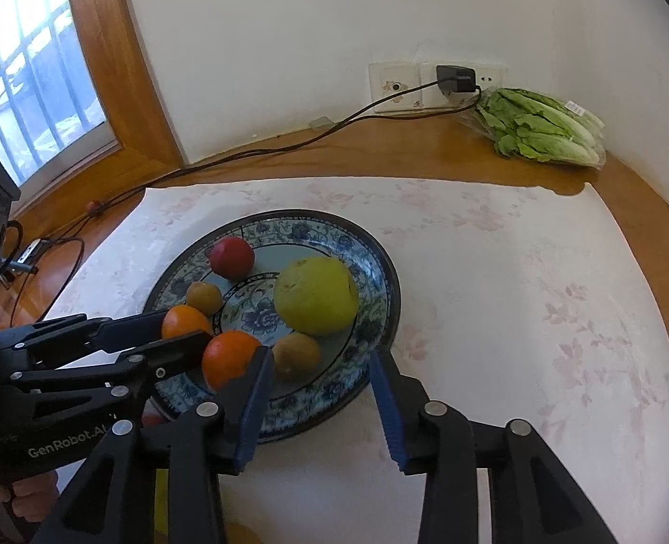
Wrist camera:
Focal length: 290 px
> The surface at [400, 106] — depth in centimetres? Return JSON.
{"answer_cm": 43.5}
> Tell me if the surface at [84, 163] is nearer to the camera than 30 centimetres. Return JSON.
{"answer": false}
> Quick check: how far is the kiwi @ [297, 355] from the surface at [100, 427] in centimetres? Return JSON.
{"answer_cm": 9.7}
